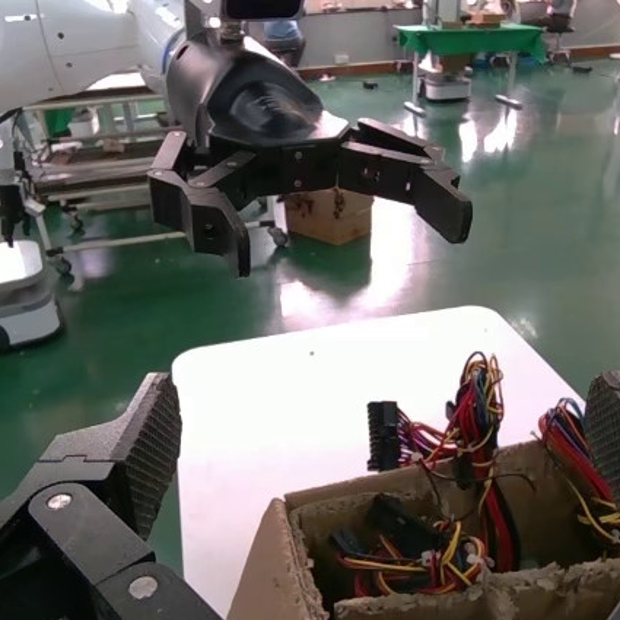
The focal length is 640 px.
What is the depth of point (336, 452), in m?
0.857
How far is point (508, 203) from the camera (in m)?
3.577
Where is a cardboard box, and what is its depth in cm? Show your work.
Location: (330, 212)
Opposite edges: (285, 213), (371, 218)
Span in pixels = sqrt((371 - 285)^2 + (218 - 213)^2) = 86 px
True span: about 45.5 cm
Depth = focal length * true span / span in pixels = 640 * 45.5 / 86 = 338.6 cm
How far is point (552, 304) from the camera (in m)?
2.645
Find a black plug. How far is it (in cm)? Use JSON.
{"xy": [381, 409], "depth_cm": 45.1}
